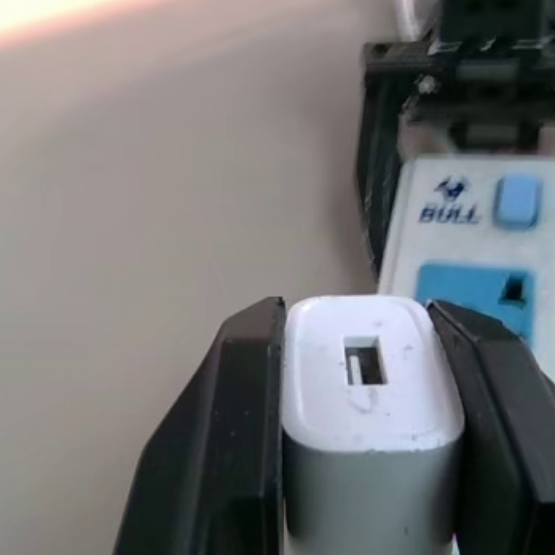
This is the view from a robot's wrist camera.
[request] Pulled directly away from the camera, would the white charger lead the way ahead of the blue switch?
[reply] No.
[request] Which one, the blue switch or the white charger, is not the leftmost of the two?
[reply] The blue switch.
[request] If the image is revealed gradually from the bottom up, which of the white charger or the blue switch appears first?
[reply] The white charger.
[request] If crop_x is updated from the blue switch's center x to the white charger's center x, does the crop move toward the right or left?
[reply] Left.
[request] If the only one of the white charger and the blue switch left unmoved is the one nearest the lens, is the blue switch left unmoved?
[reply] No.
